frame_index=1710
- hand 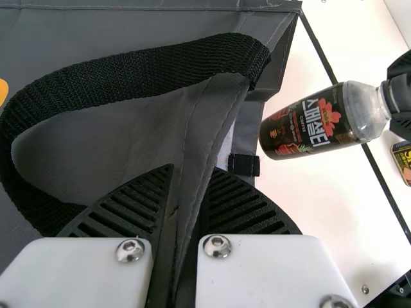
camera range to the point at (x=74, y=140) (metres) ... 0.174
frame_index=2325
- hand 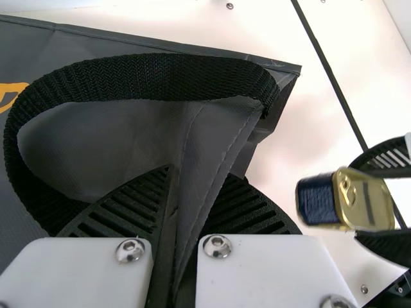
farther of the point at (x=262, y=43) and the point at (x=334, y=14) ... point at (x=334, y=14)
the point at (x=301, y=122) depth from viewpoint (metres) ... 0.455
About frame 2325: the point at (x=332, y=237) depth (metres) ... 0.419
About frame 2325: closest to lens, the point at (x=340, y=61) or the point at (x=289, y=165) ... point at (x=289, y=165)
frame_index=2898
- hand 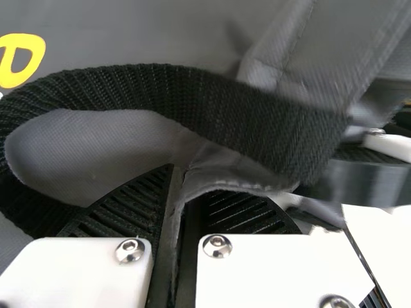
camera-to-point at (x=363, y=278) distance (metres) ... 0.468
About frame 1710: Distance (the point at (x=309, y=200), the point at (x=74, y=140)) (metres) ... 0.376
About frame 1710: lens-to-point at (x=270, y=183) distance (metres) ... 0.405
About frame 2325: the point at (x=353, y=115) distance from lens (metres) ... 0.504
